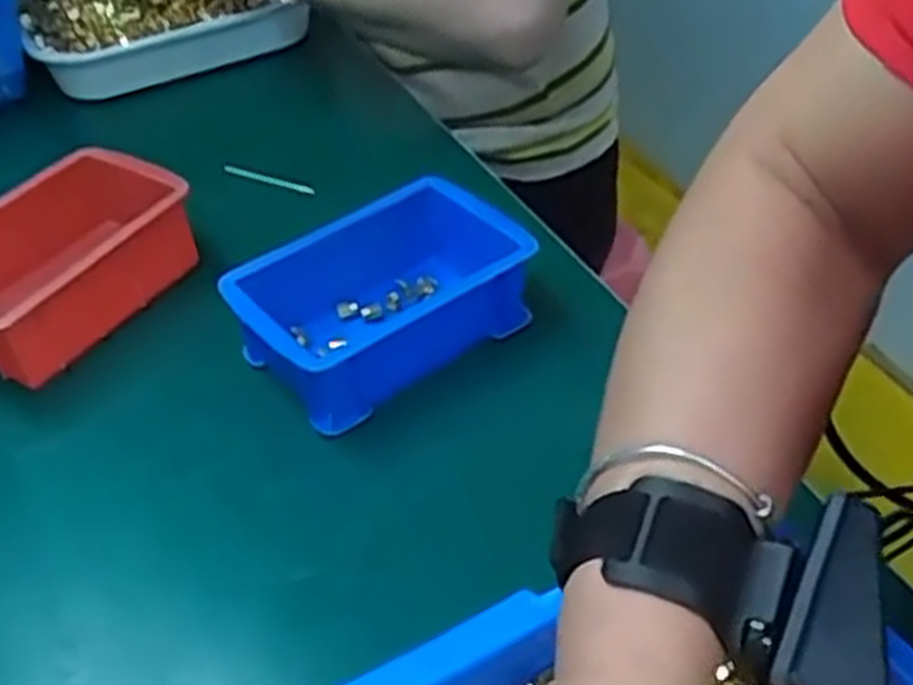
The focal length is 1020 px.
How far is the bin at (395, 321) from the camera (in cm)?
54.9
